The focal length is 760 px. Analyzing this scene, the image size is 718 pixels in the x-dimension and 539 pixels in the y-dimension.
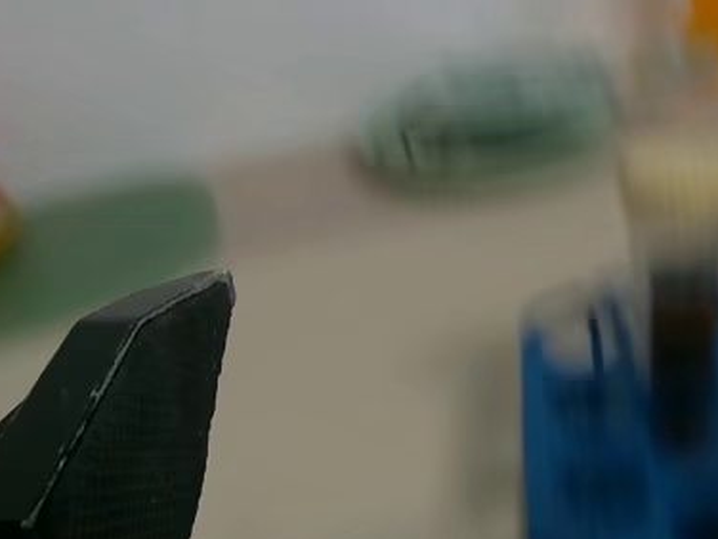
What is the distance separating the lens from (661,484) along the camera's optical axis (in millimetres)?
207

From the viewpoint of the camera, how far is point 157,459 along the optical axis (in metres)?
0.078

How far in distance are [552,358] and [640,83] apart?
1.390 feet

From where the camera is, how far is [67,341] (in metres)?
0.076

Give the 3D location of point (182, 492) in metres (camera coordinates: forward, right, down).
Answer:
(0.085, -0.019, 0.024)

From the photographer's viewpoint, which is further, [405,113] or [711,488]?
[405,113]

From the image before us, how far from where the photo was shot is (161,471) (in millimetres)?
79

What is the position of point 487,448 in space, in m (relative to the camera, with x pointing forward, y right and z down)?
(0.279, 0.048, 0.066)

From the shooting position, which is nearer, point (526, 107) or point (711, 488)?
point (711, 488)

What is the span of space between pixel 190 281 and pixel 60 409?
0.102ft

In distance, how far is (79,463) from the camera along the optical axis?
0.210ft

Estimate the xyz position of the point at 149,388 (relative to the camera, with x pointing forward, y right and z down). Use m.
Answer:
(0.077, -0.020, 0.012)

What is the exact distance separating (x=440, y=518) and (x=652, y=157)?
0.450ft

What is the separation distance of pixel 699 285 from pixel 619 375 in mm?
41

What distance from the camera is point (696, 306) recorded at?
0.727 ft

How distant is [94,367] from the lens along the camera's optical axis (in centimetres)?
7.1

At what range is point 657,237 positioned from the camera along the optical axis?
0.685 feet

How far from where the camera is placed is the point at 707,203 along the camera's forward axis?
7.85 inches

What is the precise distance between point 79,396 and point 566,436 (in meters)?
0.185

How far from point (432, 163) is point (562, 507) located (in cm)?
31.7
